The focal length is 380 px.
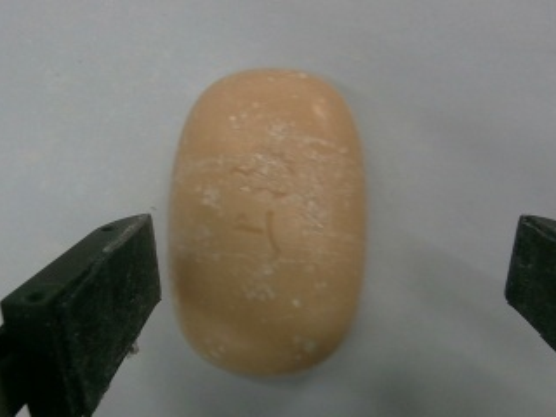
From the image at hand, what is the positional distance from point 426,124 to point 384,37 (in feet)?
0.116

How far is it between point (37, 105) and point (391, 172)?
0.424 ft

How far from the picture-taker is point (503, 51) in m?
0.128

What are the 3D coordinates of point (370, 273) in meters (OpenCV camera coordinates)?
(0.031, 0.021, 0.122)

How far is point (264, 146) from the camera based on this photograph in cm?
10.8

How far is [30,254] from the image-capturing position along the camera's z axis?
0.133 m

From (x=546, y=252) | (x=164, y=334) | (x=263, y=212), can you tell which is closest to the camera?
(x=546, y=252)

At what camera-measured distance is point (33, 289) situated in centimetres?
6.3

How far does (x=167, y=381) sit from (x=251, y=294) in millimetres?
50

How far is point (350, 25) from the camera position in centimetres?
13.5

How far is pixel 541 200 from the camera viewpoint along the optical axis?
0.120 meters

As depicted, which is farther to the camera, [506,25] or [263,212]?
[506,25]

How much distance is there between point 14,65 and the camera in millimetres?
145

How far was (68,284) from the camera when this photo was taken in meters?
0.064

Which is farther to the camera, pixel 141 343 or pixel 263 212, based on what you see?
pixel 141 343

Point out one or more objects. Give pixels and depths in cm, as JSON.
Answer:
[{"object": "tan bread roll", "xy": [270, 216], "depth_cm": 10.5}]

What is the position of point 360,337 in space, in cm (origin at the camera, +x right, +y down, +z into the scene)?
(2.7, 4.2, 12.0)
